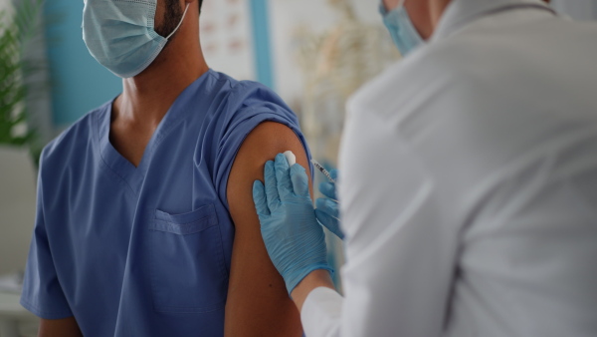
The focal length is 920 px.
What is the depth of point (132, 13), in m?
1.463
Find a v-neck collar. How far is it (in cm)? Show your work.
Pixel: (151, 146)
Opposite edges: (108, 167), (212, 74)
Size in the image = sqrt((212 - 108)^2 + (167 - 74)^2) = 140 px
Real size: about 22.5 cm
Depth = focal length * real size / size in the image = 920 * 22.5 / 140 = 147.9 cm
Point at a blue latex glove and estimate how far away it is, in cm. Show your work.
Pixel: (290, 221)
Opposite edges: (276, 156), (302, 278)
Size in the image = sqrt((302 - 276)^2 + (278 - 156)^2) = 125 px
Real size: about 18.0 cm
Depth = focal length * real size / size in the image = 920 * 18.0 / 125 = 132.5 cm
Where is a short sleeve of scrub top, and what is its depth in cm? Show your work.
Pixel: (246, 122)
Opposite edges: (216, 185), (273, 92)
Size in the image = sqrt((273 - 216)^2 + (185 - 92)^2) = 109 px
Real size: about 17.0 cm
Depth = focal length * real size / size in the image = 920 * 17.0 / 109 = 143.5 cm
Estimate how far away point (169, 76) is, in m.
1.514
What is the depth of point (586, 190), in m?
1.009
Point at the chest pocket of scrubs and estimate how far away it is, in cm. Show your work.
Pixel: (187, 262)
Opposite edges: (184, 213), (190, 312)
Size in the image = sqrt((190 - 184)^2 + (312 - 213)^2) = 99 px
Real size: about 15.0 cm
Depth = focal length * real size / size in the image = 920 * 15.0 / 99 = 139.4 cm
